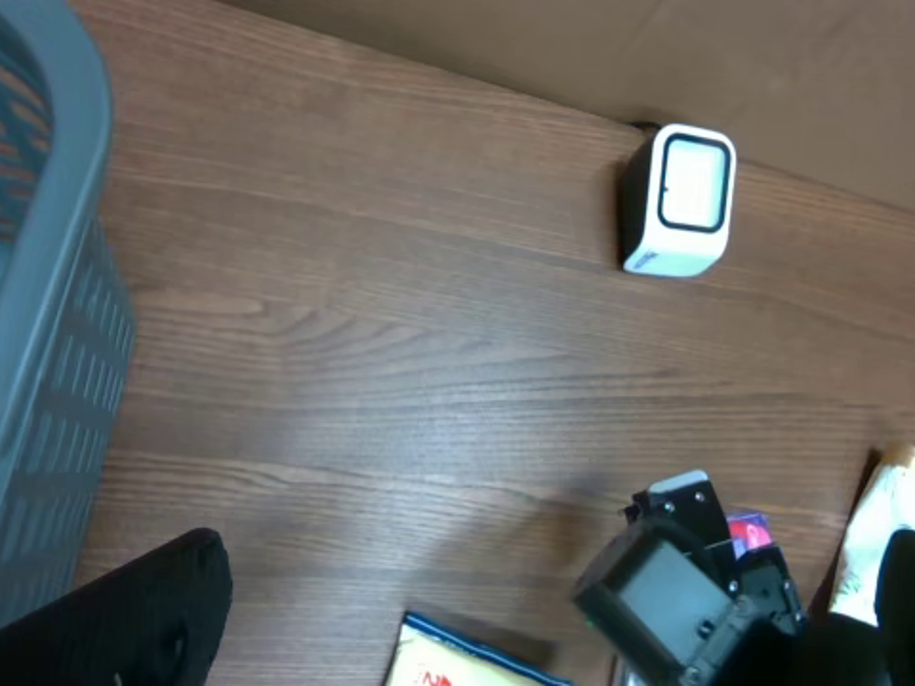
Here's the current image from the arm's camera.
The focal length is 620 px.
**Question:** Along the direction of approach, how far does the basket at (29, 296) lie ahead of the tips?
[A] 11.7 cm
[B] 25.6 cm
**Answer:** [A] 11.7 cm

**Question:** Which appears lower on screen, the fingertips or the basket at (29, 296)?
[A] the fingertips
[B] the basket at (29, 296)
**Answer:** [A] the fingertips

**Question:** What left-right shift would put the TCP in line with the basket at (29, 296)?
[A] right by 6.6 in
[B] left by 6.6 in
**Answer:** [B] left by 6.6 in

